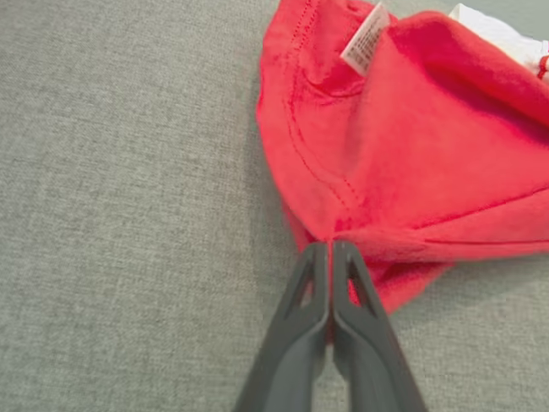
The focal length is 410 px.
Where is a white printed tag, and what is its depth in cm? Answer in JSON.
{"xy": [360, 50], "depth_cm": 19.0}
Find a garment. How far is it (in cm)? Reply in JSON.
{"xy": [509, 145], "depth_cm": 18.8}
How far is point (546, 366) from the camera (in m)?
0.160
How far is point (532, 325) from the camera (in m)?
0.168
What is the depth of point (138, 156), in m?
0.153
